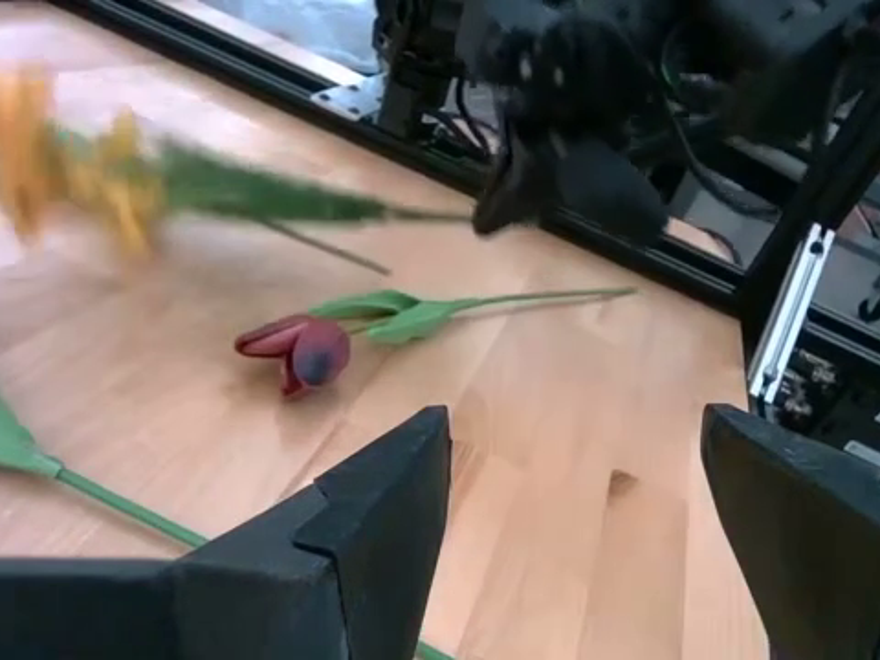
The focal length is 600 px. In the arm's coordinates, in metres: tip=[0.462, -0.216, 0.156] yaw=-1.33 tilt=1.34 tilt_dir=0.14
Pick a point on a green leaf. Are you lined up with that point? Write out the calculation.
Green leaf: at (417, 321)
Where the gripper would land if it went straight down: below the picture
Gap right in the picture ~ -0.021 m
Gap up in the picture ~ 0.226 m
Picture right, in the arm's axes = (cos(yaw), sin(yaw)) = (cos(-1.33), sin(-1.33)) = (0.238, -0.971)
Picture up, in the arm's axes = (-sin(yaw), cos(yaw)) = (0.971, 0.238)
Move = gap right * picture right + gap up * picture up = -0.021 * (0.238, -0.971) + 0.226 * (0.971, 0.238) = (0.214, 0.074) m
New position = tip + move = (0.462, -0.216) + (0.214, 0.074) = (0.676, -0.142) m
Length of the move = sqrt(0.214**2 + 0.074**2) = 0.226 m
Lined up (within 0.02 m)? 0.226 >= 0.02, so no
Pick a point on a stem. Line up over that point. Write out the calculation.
Stem: at (129, 506)
Where the gripper would land if it went straight down: below the picture
Gap right in the picture ~ -0.107 m
Gap up in the picture ~ 0.070 m
Picture right, in the arm's axes = (cos(yaw), sin(yaw)) = (cos(-1.33), sin(-1.33)) = (0.238, -0.971)
Picture up, in the arm's axes = (-sin(yaw), cos(yaw)) = (0.971, 0.238)
Move = gap right * picture right + gap up * picture up = -0.107 * (0.238, -0.971) + 0.070 * (0.971, 0.238) = (0.043, 0.121) m
New position = tip + move = (0.462, -0.216) + (0.043, 0.121) = (0.505, -0.095) m
Length of the move = sqrt(0.043**2 + 0.121**2) = 0.128 m
Lined up already (within 0.02 m)? 0.128 >= 0.02, so no
